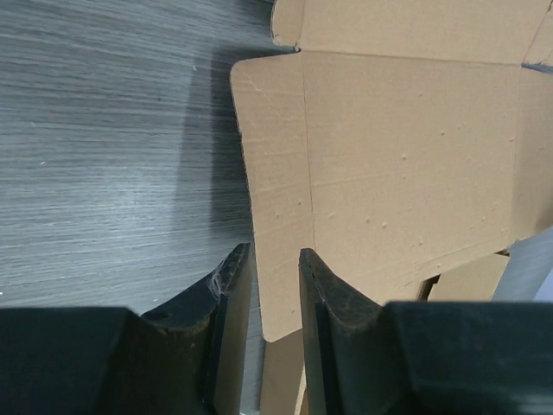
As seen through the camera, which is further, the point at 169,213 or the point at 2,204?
the point at 169,213

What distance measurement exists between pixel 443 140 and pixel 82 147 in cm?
26.3

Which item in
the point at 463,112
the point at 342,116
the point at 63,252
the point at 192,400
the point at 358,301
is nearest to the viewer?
the point at 192,400

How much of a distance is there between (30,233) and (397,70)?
254 mm

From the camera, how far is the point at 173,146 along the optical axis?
0.195 m

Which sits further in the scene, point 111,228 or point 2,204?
point 111,228

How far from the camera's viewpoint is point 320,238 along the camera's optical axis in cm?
22.2

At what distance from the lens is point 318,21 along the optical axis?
19.9cm

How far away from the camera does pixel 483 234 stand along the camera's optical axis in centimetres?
32.8

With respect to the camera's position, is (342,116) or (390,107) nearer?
(342,116)

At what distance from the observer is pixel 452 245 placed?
1.001 feet

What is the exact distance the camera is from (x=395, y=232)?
0.264 metres

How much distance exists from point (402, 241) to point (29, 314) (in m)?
0.267

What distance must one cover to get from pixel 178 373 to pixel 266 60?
6.74 inches

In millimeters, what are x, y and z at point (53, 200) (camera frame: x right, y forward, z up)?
(-117, 175, 5)

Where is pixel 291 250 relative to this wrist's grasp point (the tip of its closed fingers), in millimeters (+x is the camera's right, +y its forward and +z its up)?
(11, 57, -8)

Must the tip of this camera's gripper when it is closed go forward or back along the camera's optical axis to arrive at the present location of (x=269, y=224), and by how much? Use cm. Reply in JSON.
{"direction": "forward", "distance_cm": 4.6}

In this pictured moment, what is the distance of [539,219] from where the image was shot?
379 millimetres

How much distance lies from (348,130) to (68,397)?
0.219 m

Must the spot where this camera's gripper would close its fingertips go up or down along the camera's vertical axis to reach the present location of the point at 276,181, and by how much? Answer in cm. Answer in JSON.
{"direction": "up", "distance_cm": 3.3}

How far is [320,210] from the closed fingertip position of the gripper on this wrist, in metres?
0.078

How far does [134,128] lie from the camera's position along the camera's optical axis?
18.0 centimetres

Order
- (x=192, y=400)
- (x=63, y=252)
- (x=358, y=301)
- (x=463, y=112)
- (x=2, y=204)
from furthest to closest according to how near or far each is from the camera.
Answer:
(x=463, y=112) → (x=63, y=252) → (x=2, y=204) → (x=358, y=301) → (x=192, y=400)

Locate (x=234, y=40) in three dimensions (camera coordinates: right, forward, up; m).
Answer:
(-0.023, 0.185, 0.093)

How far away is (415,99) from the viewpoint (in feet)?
0.846

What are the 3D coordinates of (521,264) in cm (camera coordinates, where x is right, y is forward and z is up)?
(42.3, 57.9, -9.7)

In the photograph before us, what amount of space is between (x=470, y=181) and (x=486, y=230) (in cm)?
6.0
